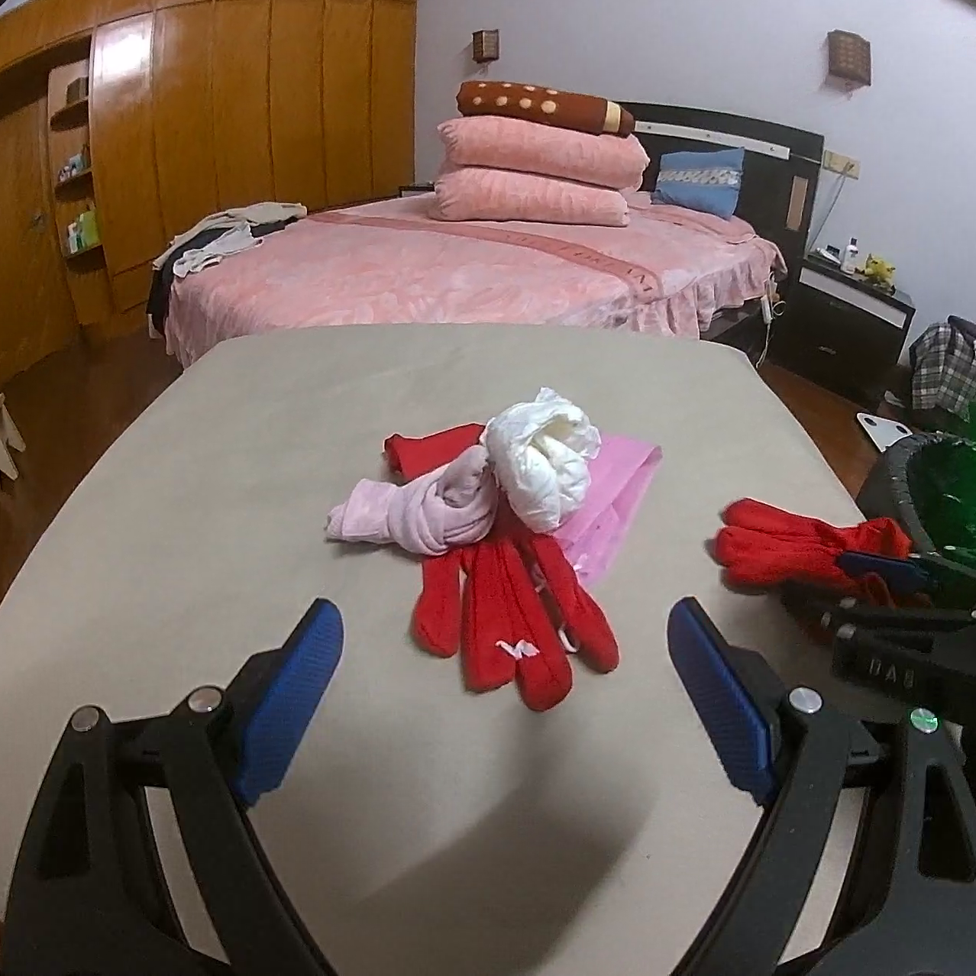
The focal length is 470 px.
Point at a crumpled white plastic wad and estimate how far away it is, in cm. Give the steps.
Location: (545, 457)
Opposite edges: (517, 403), (577, 507)
Size in pixels = sqrt((577 - 517)^2 + (507 - 403)^2) = 120 px
True size: about 5.2 cm
Distance from the camera = focal length * true size / size in pixels = 470 * 5.2 / 120 = 20.4 cm
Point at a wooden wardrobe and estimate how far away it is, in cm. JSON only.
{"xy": [236, 137], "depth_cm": 191.0}
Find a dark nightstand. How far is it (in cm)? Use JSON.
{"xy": [854, 320], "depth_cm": 131.2}
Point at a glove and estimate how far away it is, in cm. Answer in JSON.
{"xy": [793, 549], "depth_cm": 21.3}
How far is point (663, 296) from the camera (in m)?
0.932
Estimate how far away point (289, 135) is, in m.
2.162
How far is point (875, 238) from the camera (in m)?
1.319
